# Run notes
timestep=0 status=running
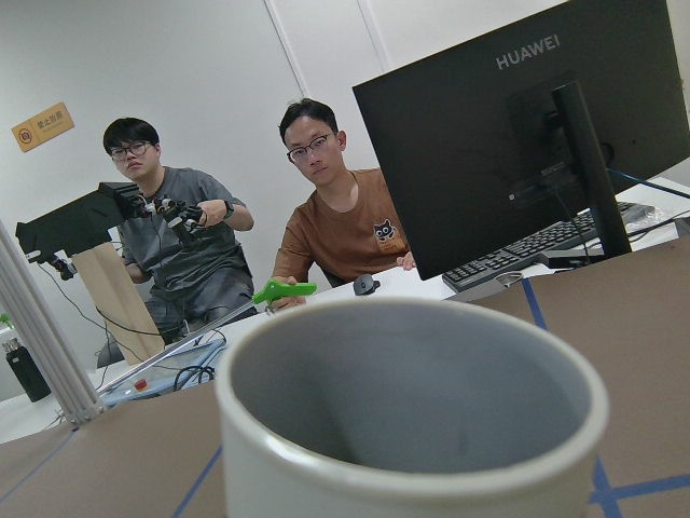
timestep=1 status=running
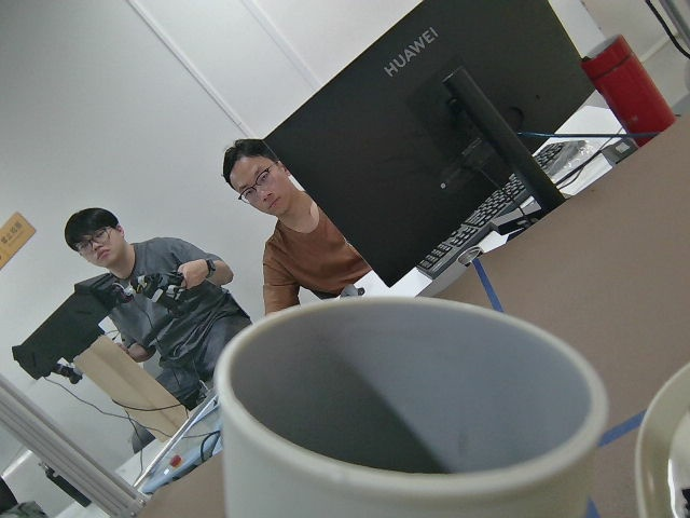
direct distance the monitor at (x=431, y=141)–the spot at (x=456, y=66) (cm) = 13
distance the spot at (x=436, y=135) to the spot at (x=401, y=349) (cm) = 71
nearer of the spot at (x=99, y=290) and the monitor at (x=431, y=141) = monitor at (x=431, y=141)
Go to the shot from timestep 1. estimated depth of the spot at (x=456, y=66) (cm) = 81
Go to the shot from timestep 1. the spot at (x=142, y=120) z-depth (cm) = 260
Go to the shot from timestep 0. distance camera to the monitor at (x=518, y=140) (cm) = 77
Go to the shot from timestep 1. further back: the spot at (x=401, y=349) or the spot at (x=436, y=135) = spot at (x=436, y=135)
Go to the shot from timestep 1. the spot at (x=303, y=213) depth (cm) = 168
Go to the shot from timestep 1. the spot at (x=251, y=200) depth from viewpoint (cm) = 160
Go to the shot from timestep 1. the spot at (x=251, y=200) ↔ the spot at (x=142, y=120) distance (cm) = 136
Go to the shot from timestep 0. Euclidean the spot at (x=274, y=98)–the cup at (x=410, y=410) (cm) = 262
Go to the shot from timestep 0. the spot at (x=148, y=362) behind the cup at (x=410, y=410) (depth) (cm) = 121
